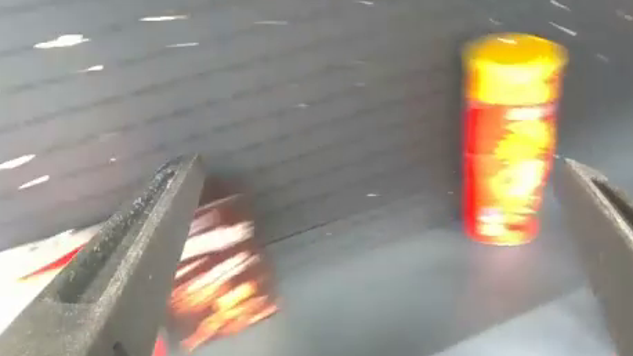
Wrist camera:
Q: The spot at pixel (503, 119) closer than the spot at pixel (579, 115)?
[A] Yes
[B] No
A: [A] Yes
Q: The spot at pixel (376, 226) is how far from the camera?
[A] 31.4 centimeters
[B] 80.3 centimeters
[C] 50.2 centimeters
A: [C] 50.2 centimeters
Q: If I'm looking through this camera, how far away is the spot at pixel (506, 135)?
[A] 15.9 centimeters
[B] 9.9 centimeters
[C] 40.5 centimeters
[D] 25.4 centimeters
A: [C] 40.5 centimeters
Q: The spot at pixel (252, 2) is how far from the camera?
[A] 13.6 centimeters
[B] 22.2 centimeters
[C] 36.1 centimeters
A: [C] 36.1 centimeters
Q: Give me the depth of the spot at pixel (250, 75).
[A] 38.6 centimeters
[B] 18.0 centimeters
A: [A] 38.6 centimeters
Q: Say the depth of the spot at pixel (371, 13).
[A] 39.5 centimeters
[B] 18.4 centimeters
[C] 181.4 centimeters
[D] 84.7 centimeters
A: [A] 39.5 centimeters
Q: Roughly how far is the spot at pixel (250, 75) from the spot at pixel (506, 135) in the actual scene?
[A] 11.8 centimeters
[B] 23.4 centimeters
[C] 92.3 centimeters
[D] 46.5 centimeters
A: [B] 23.4 centimeters
